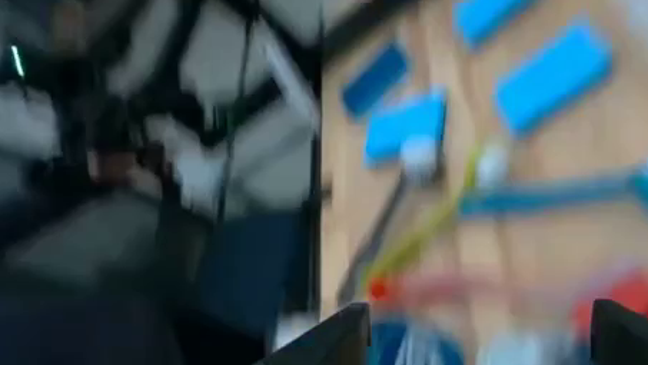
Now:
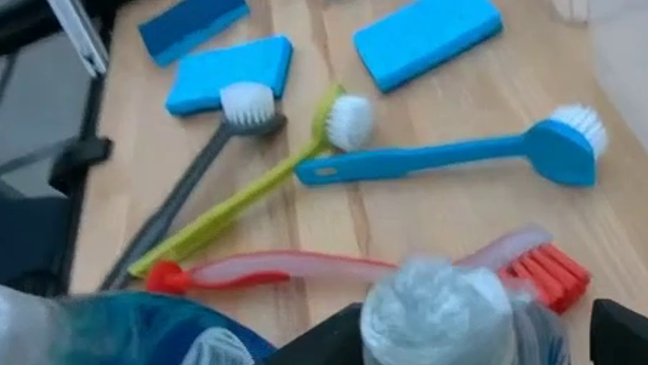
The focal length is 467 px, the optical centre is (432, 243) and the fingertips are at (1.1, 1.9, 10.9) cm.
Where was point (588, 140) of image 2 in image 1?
out of view
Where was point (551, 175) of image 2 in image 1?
out of view
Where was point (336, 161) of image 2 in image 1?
[484, 201]
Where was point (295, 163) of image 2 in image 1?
[455, 205]
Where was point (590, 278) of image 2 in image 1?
out of view
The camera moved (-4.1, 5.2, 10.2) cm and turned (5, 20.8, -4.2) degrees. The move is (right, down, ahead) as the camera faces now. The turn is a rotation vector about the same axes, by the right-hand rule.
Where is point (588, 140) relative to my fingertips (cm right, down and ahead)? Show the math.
In image 1: out of view, so can't triangulate
Depth by eye ≈ 24.9 cm
Right of the camera = (x - centre x) · depth / focal length = (588 - 432) · 24.9 / 467 = 8.3 cm
Down from the camera = (y - centre y) · depth / focal length = (140 - 243) · 24.9 / 467 = -5.5 cm
Offset = (right, down, depth) - fingertips = (8.3, -5.5, 24.9) - (1.1, 1.9, 10.9) = (7.2, -7.4, 14.0) cm
Would the fingertips close on that exact spot? no
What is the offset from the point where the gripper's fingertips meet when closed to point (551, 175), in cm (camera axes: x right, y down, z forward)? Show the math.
In image 1: out of view, so can't triangulate
Depth by eye ≈ 27.6 cm
Right of the camera = (x - centre x) · depth / focal length = (551 - 432) · 27.6 / 467 = 7.0 cm
Down from the camera = (y - centre y) · depth / focal length = (175 - 243) · 27.6 / 467 = -4.0 cm
Offset = (right, down, depth) - fingertips = (7.0, -4.0, 27.6) - (1.1, 1.9, 10.9) = (5.9, -5.9, 16.7) cm
Would the fingertips close on that exact spot? no
